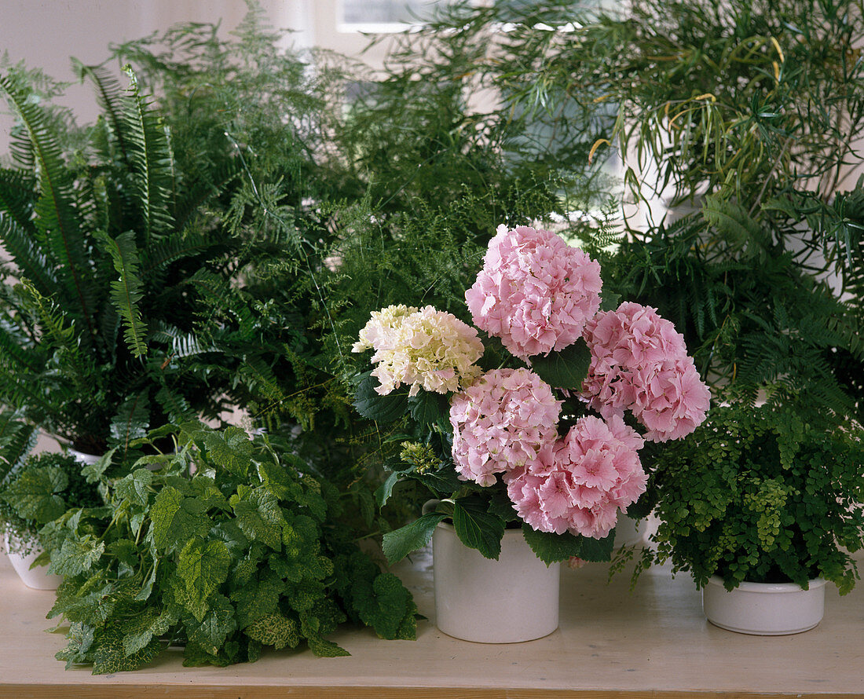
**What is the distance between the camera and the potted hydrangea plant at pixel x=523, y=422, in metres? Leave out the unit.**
1.260

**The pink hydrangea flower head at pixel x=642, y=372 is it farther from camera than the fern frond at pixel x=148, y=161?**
no

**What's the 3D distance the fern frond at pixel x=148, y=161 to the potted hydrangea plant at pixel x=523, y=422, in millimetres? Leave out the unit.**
696

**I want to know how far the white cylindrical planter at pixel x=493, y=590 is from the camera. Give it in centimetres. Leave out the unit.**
139.0

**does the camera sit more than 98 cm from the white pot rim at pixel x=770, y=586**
yes

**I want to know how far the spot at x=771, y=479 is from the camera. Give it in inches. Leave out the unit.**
53.5

